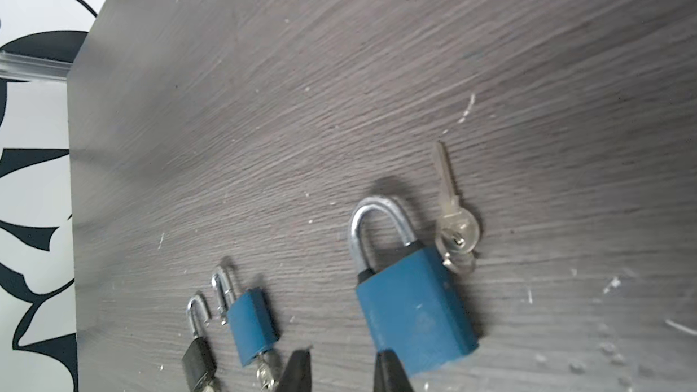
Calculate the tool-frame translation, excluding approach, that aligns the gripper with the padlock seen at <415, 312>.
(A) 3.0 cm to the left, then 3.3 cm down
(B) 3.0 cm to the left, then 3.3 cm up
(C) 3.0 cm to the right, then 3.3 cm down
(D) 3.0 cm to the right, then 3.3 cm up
C
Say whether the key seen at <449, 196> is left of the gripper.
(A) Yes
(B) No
B
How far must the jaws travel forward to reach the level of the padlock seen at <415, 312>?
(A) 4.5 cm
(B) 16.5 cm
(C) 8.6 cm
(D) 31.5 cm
A
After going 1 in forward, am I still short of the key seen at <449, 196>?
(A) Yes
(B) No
A
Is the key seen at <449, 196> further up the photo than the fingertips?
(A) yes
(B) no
A
